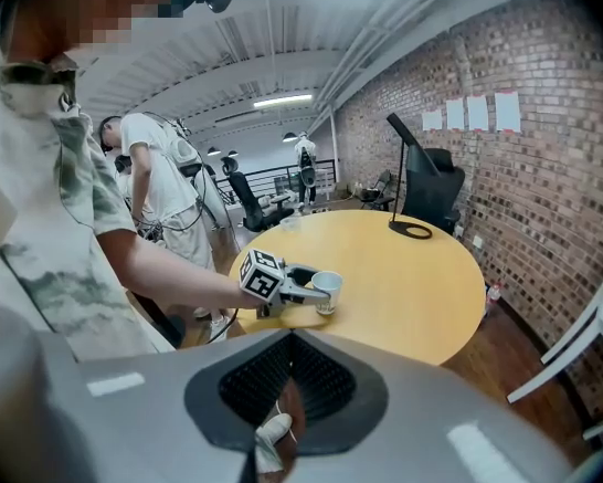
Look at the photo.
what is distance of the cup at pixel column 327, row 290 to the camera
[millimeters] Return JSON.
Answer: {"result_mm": 351}
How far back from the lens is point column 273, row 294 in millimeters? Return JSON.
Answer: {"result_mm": 303}
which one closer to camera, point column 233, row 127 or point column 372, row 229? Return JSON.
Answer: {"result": "point column 372, row 229"}
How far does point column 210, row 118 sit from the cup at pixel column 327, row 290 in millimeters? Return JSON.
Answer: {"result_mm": 4931}
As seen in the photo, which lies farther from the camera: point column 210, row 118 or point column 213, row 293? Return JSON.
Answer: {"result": "point column 210, row 118"}
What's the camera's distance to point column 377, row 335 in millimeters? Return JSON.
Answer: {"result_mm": 317}
